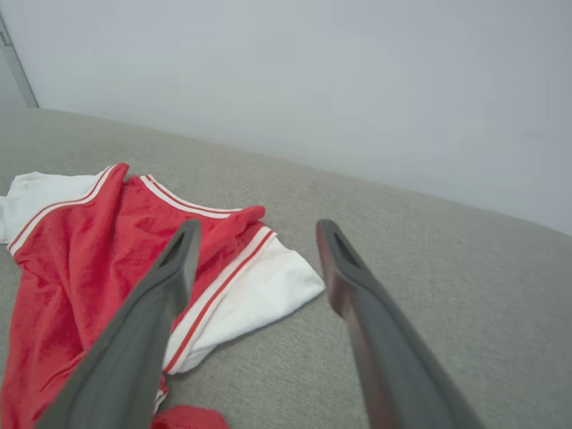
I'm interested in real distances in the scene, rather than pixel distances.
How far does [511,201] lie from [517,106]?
0.17 meters

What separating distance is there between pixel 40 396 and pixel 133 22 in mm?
676

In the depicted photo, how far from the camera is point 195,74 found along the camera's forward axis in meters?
0.59

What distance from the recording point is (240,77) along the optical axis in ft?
1.87

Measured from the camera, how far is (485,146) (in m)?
0.52

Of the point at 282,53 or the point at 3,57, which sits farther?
the point at 3,57

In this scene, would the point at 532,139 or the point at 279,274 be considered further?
the point at 532,139

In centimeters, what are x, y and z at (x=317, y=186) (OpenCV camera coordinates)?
(4.3, -3.9, 41.2)

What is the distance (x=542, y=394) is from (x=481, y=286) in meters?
0.10

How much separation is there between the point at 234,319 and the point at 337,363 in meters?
0.09

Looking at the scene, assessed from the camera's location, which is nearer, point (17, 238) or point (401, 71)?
point (17, 238)

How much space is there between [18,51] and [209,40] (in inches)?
24.30

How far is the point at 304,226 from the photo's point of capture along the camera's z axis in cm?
33.6

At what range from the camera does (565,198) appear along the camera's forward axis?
0.53m

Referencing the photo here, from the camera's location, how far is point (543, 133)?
1.581 ft

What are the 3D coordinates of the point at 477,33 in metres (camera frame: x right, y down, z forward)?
(0.276, -0.262, 0.435)

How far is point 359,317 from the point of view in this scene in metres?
0.07

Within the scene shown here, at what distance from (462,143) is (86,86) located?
0.86m

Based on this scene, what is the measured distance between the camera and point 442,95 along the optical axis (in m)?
0.49

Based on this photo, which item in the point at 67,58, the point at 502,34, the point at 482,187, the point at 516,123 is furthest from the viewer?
the point at 67,58

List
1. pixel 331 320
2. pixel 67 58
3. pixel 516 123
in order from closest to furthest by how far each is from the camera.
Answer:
1. pixel 331 320
2. pixel 516 123
3. pixel 67 58

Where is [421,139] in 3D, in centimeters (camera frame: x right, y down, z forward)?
(24.0, -13.3, 54.2)

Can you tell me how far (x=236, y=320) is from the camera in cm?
22.7
